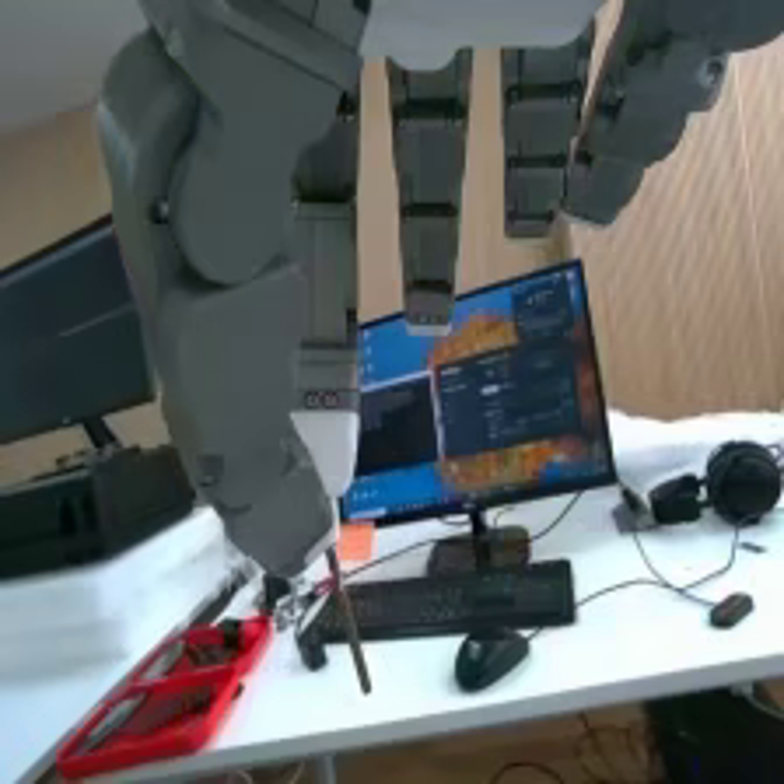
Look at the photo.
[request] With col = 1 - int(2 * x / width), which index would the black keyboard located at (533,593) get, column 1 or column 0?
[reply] Column 0
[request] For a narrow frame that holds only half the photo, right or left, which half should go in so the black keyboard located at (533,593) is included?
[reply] Right
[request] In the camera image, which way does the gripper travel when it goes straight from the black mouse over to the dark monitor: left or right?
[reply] Left
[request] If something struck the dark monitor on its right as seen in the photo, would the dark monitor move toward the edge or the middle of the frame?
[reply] The edge
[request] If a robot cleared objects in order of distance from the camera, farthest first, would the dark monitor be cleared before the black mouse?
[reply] Yes
